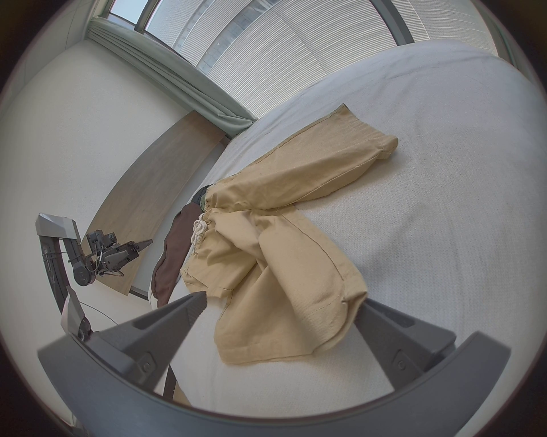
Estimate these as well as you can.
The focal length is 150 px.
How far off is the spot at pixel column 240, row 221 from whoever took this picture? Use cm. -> 23.7 centimetres
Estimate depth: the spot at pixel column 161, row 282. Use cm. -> 41.8 centimetres
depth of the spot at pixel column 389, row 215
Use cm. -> 11.3 centimetres
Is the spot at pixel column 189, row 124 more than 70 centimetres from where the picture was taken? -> yep
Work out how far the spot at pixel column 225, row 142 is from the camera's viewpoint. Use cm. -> 122.8 centimetres
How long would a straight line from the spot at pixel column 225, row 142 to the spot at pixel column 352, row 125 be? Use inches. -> 50.5 inches
